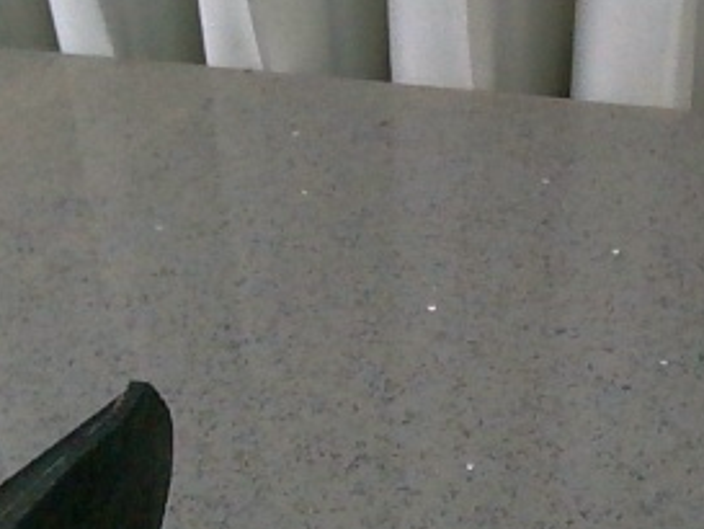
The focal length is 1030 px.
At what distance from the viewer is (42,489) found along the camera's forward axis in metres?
0.09

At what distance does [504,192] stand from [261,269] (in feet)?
0.49

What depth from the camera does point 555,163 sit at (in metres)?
0.62

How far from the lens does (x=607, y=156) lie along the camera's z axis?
62.6cm

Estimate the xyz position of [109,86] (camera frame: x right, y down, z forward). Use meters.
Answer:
(-0.167, -0.125, 0.738)

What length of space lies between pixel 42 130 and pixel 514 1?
31.9 cm

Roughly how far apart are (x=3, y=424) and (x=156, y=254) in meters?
0.13

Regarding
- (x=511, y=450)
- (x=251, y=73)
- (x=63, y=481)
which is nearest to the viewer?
(x=63, y=481)

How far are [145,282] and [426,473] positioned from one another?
19.5 centimetres

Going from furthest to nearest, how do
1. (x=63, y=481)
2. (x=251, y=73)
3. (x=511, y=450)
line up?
(x=251, y=73), (x=511, y=450), (x=63, y=481)

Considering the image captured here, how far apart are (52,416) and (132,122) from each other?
27.9 cm

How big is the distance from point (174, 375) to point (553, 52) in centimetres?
37.7

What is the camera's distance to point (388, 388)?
461 millimetres

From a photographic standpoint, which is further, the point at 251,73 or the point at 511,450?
the point at 251,73

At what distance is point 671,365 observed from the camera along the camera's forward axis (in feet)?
1.51

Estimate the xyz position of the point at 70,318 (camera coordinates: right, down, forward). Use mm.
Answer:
(-133, 25, 518)

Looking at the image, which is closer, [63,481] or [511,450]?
[63,481]

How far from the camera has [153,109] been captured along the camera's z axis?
70.4cm

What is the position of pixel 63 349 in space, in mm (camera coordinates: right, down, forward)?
(-131, 38, 497)

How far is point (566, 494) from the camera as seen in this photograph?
40.3 centimetres

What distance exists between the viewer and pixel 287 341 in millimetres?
492

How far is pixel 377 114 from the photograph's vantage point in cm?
68.4
